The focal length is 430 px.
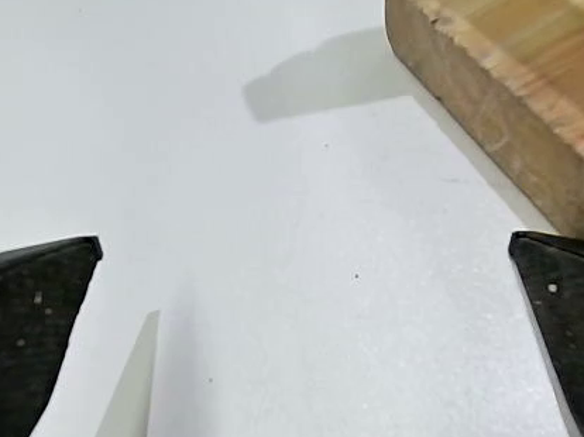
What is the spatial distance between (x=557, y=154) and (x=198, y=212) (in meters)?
0.103

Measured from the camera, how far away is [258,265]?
4.82 inches

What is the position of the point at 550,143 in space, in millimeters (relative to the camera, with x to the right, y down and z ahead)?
(58, -17, 91)

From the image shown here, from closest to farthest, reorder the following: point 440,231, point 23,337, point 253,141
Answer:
point 23,337
point 440,231
point 253,141

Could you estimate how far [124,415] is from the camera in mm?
110

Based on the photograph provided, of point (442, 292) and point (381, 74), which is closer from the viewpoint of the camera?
point (442, 292)

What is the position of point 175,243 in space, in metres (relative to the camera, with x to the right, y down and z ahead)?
(-0.036, 0.008, 0.136)

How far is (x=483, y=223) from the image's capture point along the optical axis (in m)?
0.109

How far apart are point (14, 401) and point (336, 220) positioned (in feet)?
0.268

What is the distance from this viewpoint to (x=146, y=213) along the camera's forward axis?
0.483ft

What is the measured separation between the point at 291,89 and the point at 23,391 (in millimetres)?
124

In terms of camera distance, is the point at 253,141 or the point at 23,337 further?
the point at 253,141

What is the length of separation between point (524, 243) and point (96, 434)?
4.40 inches

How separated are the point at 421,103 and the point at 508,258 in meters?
0.063

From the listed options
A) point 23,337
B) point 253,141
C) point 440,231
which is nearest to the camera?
point 23,337

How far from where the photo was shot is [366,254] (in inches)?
4.48

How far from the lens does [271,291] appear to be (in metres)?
0.117

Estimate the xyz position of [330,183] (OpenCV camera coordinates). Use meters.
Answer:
(0.012, -0.011, 0.131)

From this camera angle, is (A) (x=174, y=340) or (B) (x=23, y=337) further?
(A) (x=174, y=340)

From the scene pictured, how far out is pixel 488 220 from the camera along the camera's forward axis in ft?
0.358

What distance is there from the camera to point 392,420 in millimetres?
89

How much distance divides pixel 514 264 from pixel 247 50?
0.456 feet

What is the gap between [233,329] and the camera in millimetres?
113
